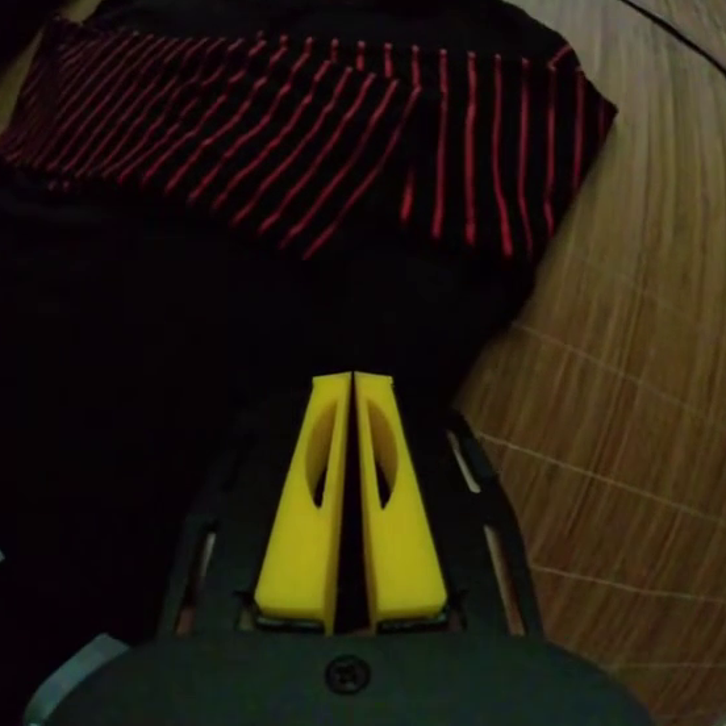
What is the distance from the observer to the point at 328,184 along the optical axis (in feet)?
0.651

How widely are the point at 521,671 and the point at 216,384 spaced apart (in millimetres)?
195

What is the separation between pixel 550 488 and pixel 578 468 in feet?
0.071

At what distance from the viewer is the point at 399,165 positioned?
0.198 m

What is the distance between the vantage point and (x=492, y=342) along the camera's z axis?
0.198m

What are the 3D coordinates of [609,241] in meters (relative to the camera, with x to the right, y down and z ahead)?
(0.159, -0.081, 0.200)

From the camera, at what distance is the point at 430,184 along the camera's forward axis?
19.6 centimetres

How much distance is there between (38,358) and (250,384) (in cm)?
17.4

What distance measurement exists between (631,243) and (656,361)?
7.9 centimetres

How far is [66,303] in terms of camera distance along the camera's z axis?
205 mm

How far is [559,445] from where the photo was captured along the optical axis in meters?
0.193

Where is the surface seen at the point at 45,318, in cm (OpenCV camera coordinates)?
(-23.0, -3.7, 20.5)

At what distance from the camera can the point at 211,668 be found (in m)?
0.039

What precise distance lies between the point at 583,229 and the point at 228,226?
0.219m

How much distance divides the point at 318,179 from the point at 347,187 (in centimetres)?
1.8

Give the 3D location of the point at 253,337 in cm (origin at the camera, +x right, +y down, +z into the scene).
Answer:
(-6.1, -1.5, 19.9)

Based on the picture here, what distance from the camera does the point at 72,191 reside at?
0.682 ft

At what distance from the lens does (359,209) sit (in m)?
0.198
